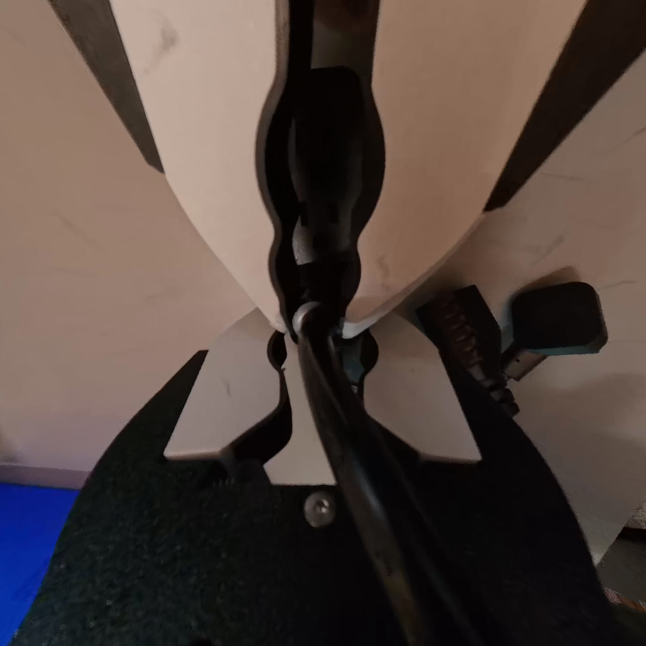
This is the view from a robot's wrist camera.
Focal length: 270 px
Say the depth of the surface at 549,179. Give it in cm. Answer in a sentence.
I'd say 13.1 centimeters.

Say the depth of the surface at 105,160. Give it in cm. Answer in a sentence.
I'd say 14.0 centimeters.

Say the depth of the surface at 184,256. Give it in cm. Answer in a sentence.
I'd say 15.7 centimeters.

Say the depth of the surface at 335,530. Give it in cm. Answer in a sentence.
I'd say 4.7 centimeters.

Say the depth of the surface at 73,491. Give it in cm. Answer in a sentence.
I'd say 24.3 centimeters.

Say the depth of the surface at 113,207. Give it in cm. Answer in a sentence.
I'd say 14.9 centimeters.

